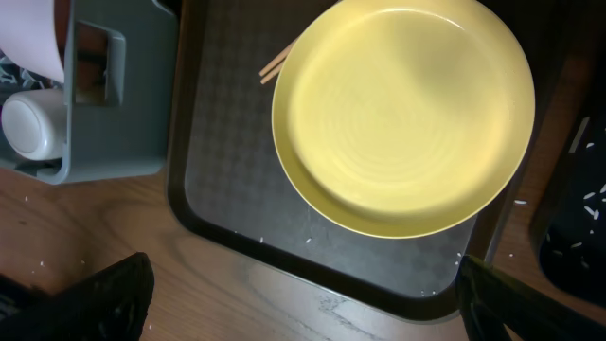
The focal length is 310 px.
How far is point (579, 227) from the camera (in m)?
0.21
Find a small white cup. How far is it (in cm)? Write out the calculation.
Position in the image: (34, 110)
Edge pixels: (34, 90), (34, 159)
Size in pixels = 159 - 90 = 69 px
Real size ≈ 5.6 cm
Distance from the camera = focal length * real size / size in pixels = 310 * 5.6 / 69 = 25.2 cm
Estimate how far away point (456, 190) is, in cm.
22.9
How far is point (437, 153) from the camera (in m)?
0.23
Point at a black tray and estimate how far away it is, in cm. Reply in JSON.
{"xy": [237, 203], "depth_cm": 30.5}
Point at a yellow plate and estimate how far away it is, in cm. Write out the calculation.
Position in the image: (402, 116)
Edge pixels: (273, 118), (533, 118)
Size in pixels = 533 - 273 = 260 px
Real size ≈ 18.5 cm
Distance from the camera = focal length * real size / size in pixels = 310 * 18.5 / 260 = 22.1 cm
